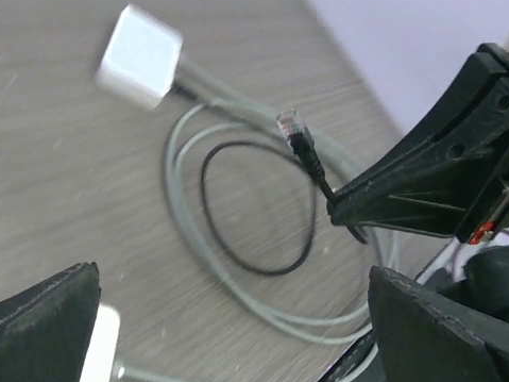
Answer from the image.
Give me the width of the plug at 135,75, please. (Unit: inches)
2.9 in
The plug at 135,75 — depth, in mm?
455 mm
